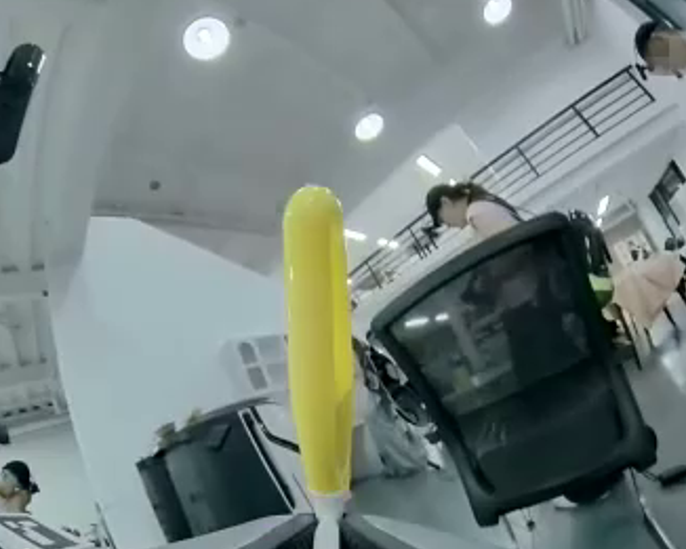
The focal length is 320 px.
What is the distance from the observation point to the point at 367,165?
6.410 metres

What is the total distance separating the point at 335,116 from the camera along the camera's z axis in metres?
5.376

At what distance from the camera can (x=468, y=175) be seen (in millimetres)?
5822

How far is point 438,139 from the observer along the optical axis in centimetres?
600.7

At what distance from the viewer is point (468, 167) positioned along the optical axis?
19.108ft

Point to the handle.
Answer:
(316, 343)

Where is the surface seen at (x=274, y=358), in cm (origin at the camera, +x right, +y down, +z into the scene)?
(-72.6, 86.7, 321.2)

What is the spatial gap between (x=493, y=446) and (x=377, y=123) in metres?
5.667

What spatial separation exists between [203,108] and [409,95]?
333.4cm

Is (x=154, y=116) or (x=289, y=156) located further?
(x=289, y=156)

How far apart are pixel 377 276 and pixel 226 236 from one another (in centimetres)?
311.7

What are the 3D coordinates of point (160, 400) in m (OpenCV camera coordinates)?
(-1.449, 0.931, 2.152)

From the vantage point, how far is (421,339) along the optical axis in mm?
700

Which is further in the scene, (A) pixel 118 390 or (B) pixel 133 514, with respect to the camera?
(A) pixel 118 390

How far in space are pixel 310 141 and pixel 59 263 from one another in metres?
4.660

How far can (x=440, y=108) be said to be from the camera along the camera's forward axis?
5.758 meters

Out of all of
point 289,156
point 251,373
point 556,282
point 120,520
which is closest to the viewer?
point 556,282

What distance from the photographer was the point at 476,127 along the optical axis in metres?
5.668
